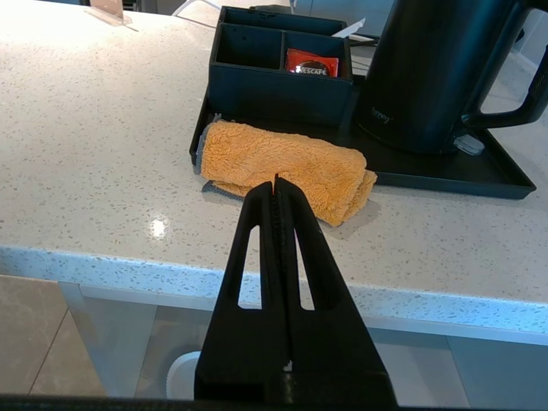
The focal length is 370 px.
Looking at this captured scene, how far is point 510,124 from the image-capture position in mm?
383

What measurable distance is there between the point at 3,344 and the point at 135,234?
101.7 cm

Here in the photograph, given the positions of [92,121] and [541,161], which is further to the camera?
[541,161]

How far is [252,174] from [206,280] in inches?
3.96

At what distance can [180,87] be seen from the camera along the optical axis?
47.0 cm

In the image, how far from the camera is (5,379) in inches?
36.38

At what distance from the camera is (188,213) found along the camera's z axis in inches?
12.38

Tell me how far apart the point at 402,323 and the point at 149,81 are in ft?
1.329

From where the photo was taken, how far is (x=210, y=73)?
406 millimetres

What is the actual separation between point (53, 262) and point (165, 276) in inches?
3.43

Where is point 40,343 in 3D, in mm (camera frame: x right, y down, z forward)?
(-668, 396, 996)

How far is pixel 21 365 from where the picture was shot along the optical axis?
3.117 feet

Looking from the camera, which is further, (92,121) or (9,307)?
(9,307)

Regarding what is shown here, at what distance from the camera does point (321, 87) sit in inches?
16.43

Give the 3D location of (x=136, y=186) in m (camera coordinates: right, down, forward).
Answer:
(-0.127, -0.018, 0.329)

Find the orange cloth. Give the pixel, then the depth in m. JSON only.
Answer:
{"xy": [285, 165], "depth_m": 0.322}

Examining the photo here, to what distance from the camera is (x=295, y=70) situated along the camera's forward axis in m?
0.448

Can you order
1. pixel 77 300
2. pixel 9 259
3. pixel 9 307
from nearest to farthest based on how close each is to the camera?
pixel 9 259, pixel 77 300, pixel 9 307
